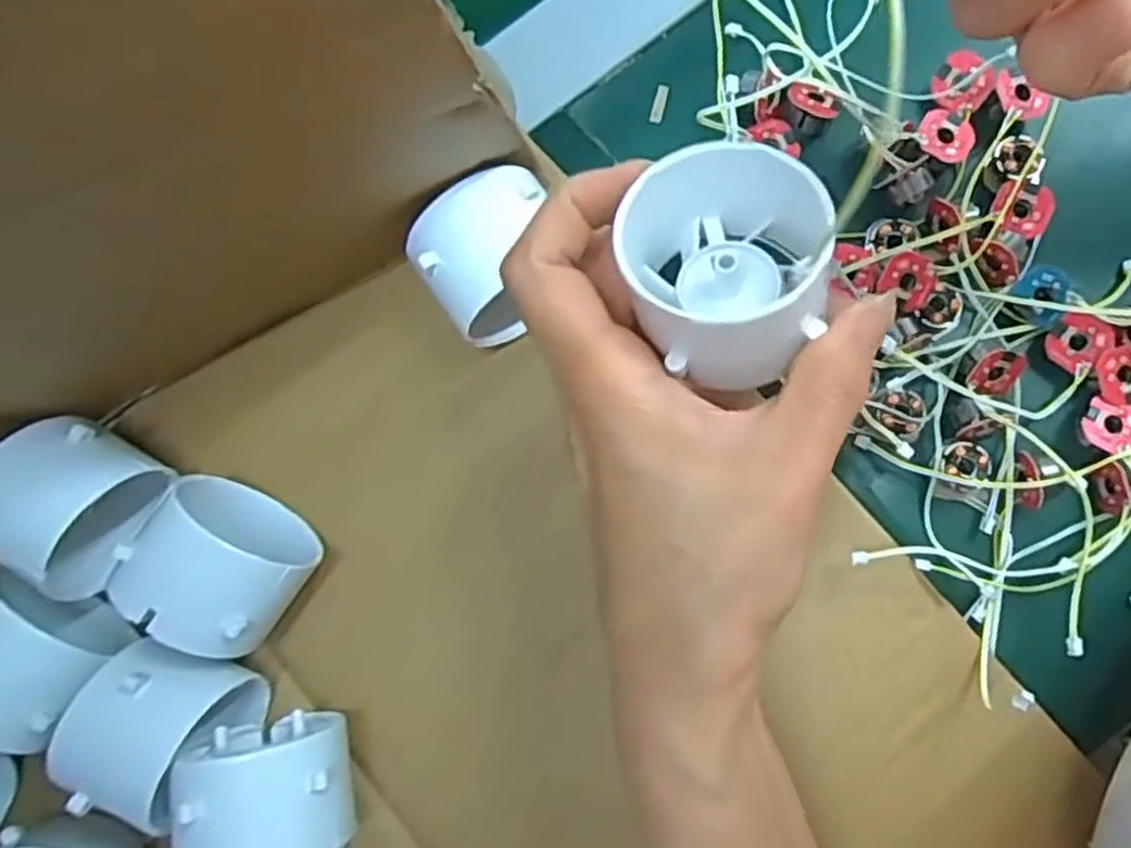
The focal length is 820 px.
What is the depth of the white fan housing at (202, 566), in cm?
25.6
